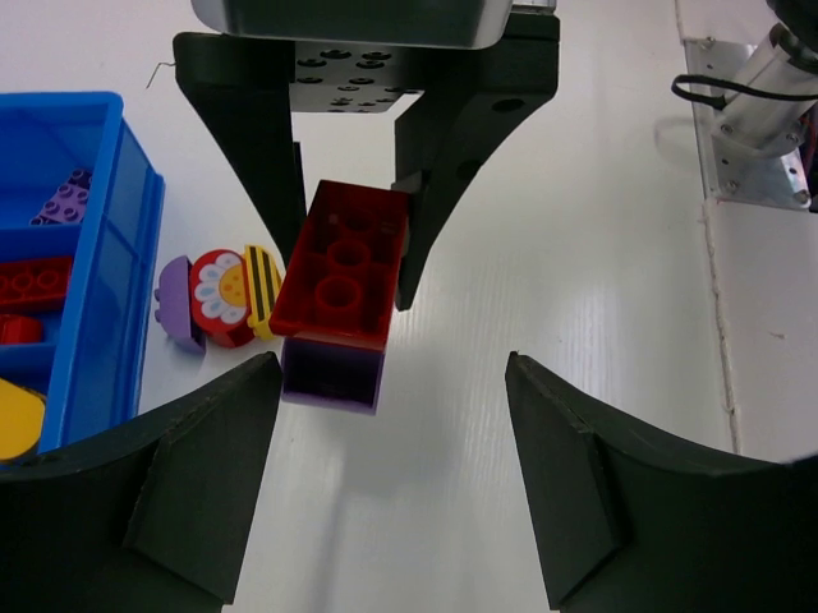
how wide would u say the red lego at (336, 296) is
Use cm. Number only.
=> 3.2
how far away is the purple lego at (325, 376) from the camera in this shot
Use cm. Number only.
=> 15.8
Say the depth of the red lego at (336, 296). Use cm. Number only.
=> 14.7
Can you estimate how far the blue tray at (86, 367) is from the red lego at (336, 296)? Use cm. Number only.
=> 21.2
